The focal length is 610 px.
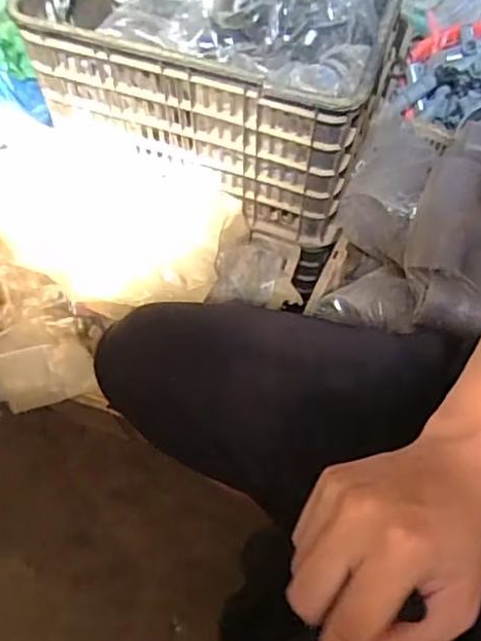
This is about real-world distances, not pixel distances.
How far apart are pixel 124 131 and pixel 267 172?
0.207 m

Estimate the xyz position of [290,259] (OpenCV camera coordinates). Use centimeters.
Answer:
(7.8, -9.2, 93.4)

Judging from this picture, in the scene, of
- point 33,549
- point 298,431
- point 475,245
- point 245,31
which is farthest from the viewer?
point 33,549

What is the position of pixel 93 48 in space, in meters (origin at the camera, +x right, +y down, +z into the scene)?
(-0.175, -0.322, 0.733)

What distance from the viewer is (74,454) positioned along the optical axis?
1.008 metres

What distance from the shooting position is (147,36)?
32.72 inches

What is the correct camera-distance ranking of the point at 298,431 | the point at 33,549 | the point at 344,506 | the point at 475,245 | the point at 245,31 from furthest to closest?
1. the point at 33,549
2. the point at 245,31
3. the point at 475,245
4. the point at 298,431
5. the point at 344,506

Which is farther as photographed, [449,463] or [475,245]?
[475,245]

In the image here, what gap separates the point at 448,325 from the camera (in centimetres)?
74.3

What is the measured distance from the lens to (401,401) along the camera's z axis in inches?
18.89

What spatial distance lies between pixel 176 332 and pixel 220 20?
0.518 meters

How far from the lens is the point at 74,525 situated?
95.0cm

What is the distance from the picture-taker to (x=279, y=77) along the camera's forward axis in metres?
0.891

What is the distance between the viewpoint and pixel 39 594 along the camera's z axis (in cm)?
90.8

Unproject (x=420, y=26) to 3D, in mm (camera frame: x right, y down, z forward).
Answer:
(399, -649, 1362)

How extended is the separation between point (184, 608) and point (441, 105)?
0.948m

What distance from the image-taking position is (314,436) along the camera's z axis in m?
0.483

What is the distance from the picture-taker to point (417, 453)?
0.304 metres

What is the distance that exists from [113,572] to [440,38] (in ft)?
3.870

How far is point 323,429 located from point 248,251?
41.3 cm

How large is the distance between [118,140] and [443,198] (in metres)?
0.451

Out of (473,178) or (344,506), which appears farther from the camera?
(473,178)

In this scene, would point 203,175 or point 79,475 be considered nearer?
point 203,175
